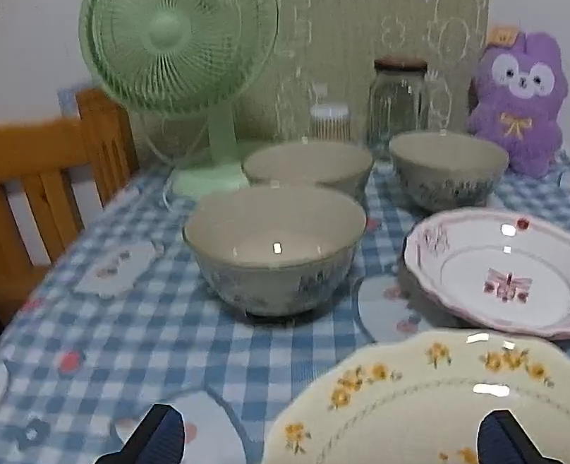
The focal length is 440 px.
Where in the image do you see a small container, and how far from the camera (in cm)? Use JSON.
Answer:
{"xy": [328, 121], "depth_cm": 57.6}

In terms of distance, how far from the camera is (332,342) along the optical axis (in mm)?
289

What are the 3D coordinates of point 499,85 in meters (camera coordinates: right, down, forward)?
(0.287, -0.211, 0.523)

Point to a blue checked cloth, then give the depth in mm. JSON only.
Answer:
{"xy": [113, 351], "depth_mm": 300}

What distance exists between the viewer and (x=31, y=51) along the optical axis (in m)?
0.602

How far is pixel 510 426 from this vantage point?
0.291 feet

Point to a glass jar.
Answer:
[398, 97]

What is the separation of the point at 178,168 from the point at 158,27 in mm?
226

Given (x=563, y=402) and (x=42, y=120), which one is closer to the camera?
(x=563, y=402)

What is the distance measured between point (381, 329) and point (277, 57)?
1.527ft

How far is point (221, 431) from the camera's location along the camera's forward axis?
0.759ft

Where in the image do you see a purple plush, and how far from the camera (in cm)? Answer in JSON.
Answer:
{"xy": [518, 104], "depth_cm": 50.8}

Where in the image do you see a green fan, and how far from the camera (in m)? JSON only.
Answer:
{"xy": [176, 26], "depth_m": 0.385}

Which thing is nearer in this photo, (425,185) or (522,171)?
(425,185)

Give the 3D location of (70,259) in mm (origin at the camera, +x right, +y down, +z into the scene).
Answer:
(-234, 23, 433)

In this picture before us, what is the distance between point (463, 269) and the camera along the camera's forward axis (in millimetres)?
338

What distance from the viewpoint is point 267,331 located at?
30.6 centimetres

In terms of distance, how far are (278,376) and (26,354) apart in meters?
0.212

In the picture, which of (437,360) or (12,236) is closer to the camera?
(437,360)

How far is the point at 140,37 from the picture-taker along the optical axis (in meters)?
0.391

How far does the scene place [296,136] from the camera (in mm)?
671

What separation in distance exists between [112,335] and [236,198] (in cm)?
14.6
